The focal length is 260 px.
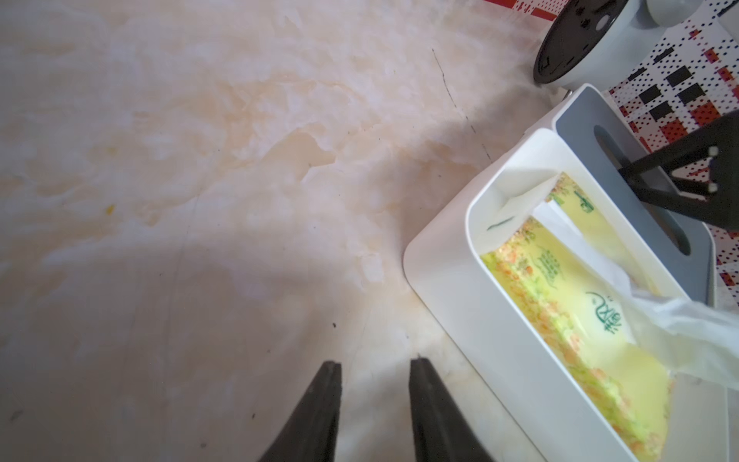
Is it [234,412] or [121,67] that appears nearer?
[234,412]

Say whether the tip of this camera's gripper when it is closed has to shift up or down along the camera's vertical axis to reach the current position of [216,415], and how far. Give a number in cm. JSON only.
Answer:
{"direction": "down", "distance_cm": 2.1}

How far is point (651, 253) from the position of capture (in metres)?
0.173

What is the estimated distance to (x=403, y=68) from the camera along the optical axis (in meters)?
0.227

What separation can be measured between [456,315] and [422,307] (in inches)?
0.95

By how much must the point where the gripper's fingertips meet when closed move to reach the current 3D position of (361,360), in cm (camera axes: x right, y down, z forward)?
(-0.6, 1.4, 3.9)

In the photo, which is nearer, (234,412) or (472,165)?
(234,412)

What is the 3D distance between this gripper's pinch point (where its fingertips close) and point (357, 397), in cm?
4.4

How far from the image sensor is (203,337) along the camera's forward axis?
0.112m

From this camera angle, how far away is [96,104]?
0.410ft

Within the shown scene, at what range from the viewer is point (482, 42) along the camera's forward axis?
299 mm

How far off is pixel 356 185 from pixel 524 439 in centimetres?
17.8

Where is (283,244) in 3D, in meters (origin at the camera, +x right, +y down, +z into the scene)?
(-0.048, 0.008, 0.138)

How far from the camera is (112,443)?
0.303 ft

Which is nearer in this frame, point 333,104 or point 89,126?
point 89,126

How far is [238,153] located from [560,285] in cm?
18.3

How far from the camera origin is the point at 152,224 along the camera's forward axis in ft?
0.388

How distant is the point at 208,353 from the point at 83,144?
0.106m

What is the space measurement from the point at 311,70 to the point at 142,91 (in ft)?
0.326

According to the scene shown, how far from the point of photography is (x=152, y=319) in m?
0.107

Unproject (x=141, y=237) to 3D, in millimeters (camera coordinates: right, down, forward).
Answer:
(-103, 4, 115)

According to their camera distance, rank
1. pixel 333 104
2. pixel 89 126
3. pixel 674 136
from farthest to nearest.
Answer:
pixel 674 136, pixel 333 104, pixel 89 126

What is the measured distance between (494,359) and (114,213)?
0.632 feet

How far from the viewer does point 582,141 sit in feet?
0.617

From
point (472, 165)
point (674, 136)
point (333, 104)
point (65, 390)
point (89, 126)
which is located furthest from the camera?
point (674, 136)

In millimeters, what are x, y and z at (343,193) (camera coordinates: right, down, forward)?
(-18, -20, 163)

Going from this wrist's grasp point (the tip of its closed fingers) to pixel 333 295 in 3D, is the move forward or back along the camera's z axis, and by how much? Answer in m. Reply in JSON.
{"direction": "forward", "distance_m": 0.045}
